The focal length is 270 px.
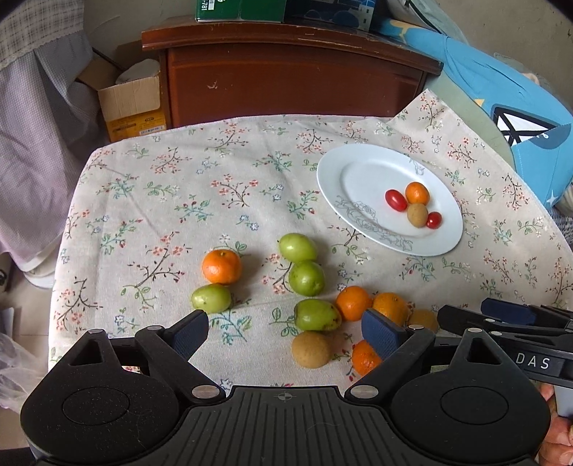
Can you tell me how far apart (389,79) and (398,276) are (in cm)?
35.6

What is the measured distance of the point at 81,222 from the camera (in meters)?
0.241

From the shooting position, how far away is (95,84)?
37.8 centimetres

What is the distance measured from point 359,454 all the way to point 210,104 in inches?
16.60

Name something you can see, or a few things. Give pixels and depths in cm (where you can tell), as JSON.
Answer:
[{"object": "blue cushion", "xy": [509, 105]}, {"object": "cardboard box", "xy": [131, 105], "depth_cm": 41.2}, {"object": "white plate", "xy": [361, 171], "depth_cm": 35.6}, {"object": "brown wooden cabinet", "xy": [285, 77], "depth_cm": 36.2}]

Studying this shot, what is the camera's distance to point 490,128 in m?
0.317

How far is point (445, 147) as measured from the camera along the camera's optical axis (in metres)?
0.406

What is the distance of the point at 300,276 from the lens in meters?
0.214

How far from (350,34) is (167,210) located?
34.7cm

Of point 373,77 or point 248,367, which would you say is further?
point 373,77

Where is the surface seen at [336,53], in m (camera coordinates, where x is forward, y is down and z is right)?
(0.343, -0.276, 0.076)

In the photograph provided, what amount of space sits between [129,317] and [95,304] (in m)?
0.040

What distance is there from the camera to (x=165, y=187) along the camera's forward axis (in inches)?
11.64

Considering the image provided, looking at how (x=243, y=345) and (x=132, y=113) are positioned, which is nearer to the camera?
(x=243, y=345)

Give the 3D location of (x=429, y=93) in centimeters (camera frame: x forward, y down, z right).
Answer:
(37.8, -24.6, 24.7)

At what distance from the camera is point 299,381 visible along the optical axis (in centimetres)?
17.9

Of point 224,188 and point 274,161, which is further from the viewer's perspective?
point 274,161

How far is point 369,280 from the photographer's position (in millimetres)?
246
